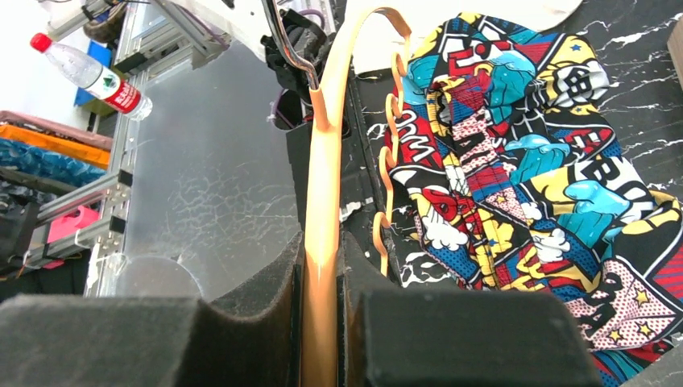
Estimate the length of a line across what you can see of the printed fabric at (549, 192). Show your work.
Real size: about 22.4 cm
Endpoints: (434, 258), (620, 153)
Size in pixels = sqrt((620 - 434)^2 + (258 - 153)^2) = 214 px
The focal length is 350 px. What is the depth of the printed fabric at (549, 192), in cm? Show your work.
Distance = focal length * real size / size in pixels = 350 * 22.4 / 214 = 36.6 cm
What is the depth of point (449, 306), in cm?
3.3
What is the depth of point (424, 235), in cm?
37.1
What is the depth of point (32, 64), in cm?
206.2
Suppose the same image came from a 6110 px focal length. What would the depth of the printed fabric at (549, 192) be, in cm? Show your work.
Distance = focal length * real size / size in pixels = 6110 * 22.4 / 214 = 639.6 cm
